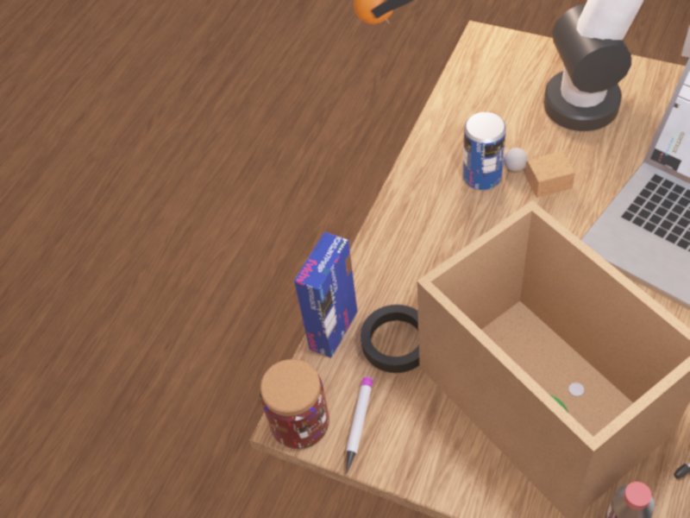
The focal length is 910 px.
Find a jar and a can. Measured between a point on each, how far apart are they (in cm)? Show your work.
Jar: pixel (294, 403), depth ≈ 118.8 cm
Can: pixel (483, 150), depth ≈ 143.9 cm
Gap in the image plane ≈ 45.7 cm
Depth gap = 143.9 − 118.8 = 25.1 cm
Straight-line distance = √(gap in the image plane² + depth gap²) = √(45.7² + 25.1²) = 52.1 cm
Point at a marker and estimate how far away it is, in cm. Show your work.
Pixel: (358, 420)
Edges: (346, 472), (368, 377)
Apparent span = √((368 − 346)² + (472 − 377)²) = 98 px
Physical span ≈ 14.2 cm
Depth = focal length × physical span ÷ apparent span = 910 × 14.2 ÷ 98 = 131.9 cm
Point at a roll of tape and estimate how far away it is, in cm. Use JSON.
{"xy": [379, 320], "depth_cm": 136.9}
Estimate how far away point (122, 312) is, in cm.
239.3
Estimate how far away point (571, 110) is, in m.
1.563
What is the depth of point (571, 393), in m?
1.284
